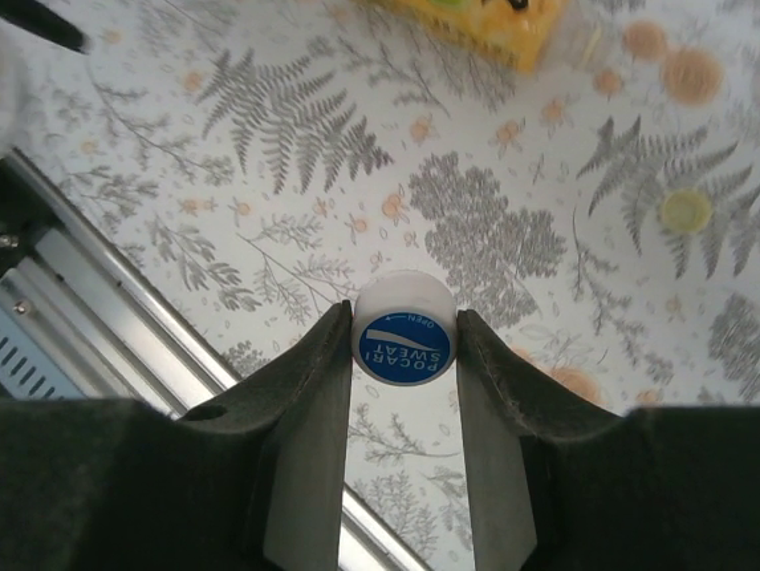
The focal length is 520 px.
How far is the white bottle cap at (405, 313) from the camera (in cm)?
13.7
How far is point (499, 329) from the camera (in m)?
0.36
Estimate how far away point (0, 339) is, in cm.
39.7
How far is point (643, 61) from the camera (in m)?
0.37
